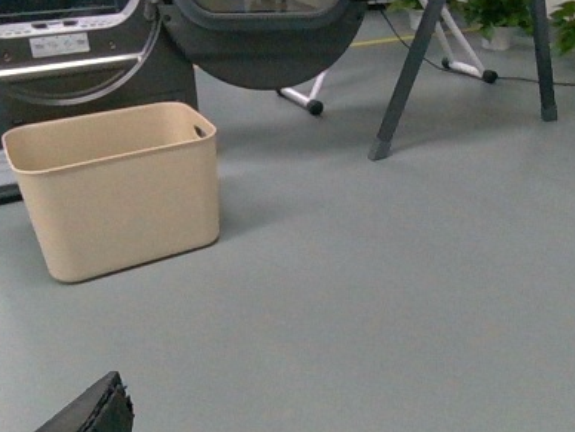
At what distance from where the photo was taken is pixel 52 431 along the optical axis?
81 mm

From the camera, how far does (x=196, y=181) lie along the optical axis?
1152mm

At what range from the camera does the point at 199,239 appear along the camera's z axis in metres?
1.221

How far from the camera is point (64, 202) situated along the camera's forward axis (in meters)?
1.065

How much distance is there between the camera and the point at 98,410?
88 millimetres
